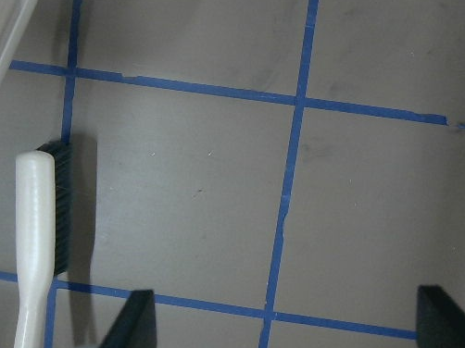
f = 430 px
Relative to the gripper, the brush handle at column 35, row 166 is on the left.
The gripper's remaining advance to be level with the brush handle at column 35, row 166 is 253 mm.
